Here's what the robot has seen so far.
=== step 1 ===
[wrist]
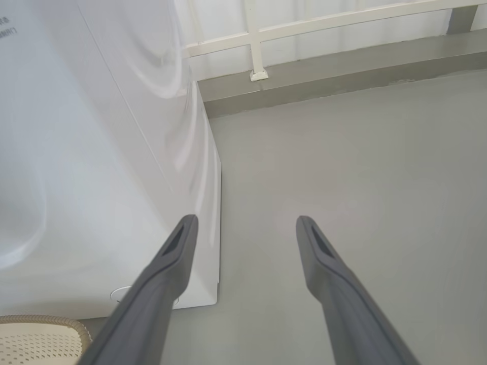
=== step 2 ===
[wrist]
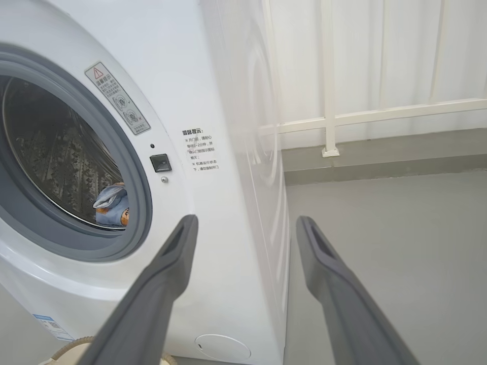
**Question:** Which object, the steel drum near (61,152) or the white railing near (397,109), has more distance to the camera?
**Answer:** The white railing.

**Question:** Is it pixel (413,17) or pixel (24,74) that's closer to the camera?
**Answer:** Pixel (24,74).

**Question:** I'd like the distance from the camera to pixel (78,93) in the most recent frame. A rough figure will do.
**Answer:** 260 mm.

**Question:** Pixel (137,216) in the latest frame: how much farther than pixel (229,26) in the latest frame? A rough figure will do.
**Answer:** 84 mm.

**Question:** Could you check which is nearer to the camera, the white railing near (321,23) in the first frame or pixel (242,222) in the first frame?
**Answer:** Pixel (242,222) in the first frame.

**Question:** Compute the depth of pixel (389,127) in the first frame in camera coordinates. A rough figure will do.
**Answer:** 717 mm.

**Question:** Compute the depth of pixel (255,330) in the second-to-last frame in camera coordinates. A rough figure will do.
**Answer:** 393 mm.

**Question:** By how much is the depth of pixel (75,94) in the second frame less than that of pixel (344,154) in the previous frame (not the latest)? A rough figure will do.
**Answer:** 406 mm.

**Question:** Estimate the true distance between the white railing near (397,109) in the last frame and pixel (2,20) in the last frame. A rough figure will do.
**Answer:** 1079 mm.

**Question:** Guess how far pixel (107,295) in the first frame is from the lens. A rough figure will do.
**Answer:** 372 mm.

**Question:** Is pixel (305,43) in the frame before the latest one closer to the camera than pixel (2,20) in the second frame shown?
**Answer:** No.

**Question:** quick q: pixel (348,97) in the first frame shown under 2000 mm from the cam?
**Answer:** Yes.

